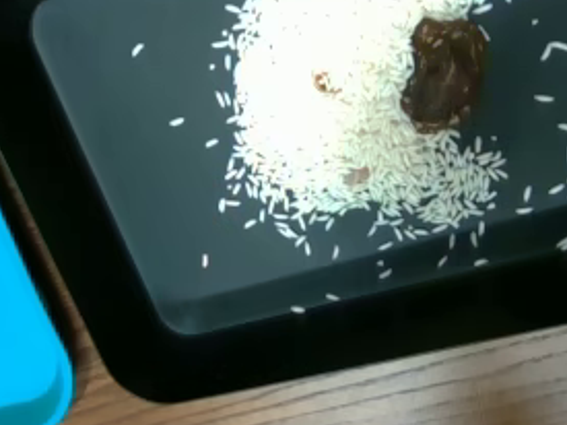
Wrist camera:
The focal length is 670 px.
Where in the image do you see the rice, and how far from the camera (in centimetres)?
(341, 67), 26 centimeters

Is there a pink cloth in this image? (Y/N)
N

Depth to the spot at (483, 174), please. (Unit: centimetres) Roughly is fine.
27 centimeters

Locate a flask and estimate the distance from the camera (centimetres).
I don't see any flask in this image.

